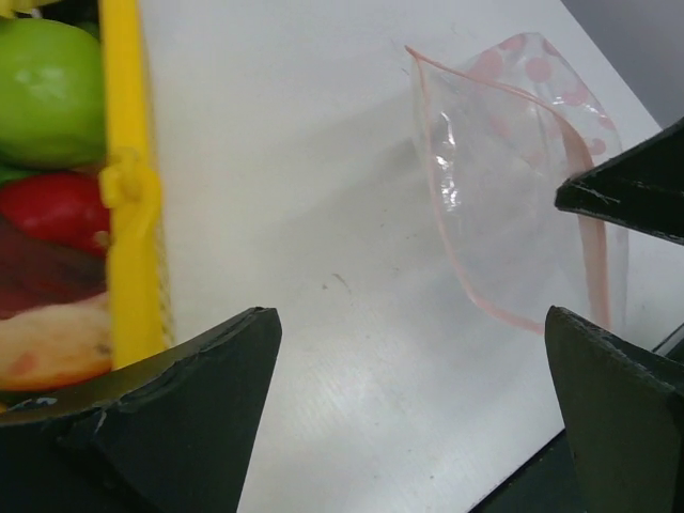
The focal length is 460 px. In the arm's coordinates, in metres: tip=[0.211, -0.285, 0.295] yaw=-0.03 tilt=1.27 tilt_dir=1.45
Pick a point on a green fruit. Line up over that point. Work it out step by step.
Green fruit: pixel (29, 61)
Spot straight below the gripper: (324, 400)
Offset right in the image ≈ -0.176 m
Offset up in the image ≈ 0.142 m
Image right, in the arm's axes = (cos(yaw), sin(yaw)) = (cos(-0.03), sin(-0.03)) = (1.000, -0.030)
Image up, in the arm's axes = (-sin(yaw), cos(yaw)) = (0.030, 1.000)
Move = offset right × image right + offset up × image up = -0.176 × (1.000, -0.030) + 0.142 × (0.030, 1.000) = (-0.172, 0.147) m
New position = tip + move = (0.211, -0.285) + (-0.172, 0.147) = (0.039, -0.138) m
Distance to move = √((-0.172)² + 0.147²) = 0.226 m
Lined up before moving (within 0.02 m)? 0.226 ≥ 0.02, so no
